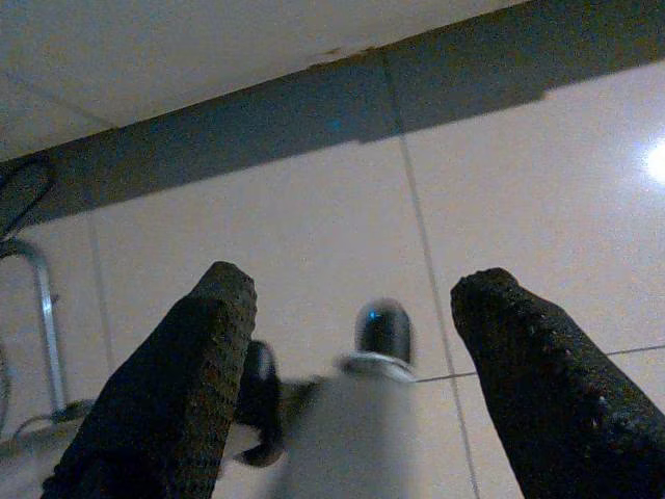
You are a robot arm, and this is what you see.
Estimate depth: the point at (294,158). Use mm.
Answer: 652
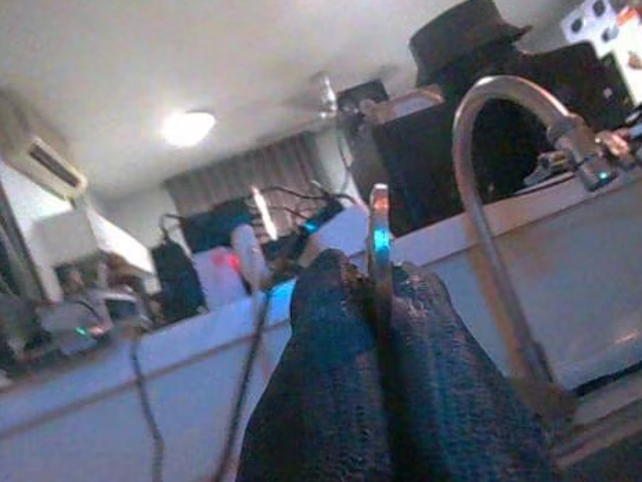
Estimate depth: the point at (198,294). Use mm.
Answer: 588
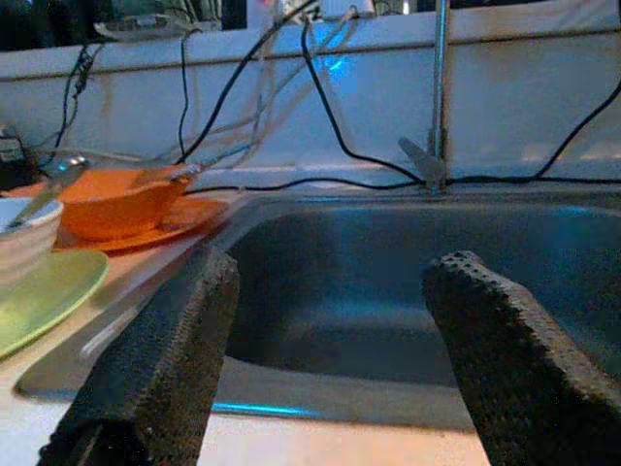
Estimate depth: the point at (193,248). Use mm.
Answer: 384
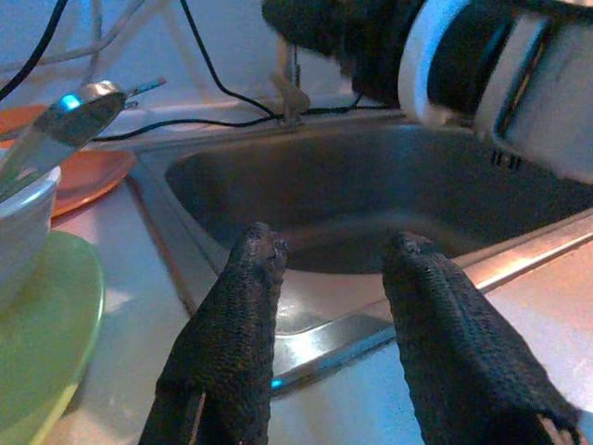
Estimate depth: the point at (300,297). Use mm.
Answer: 179
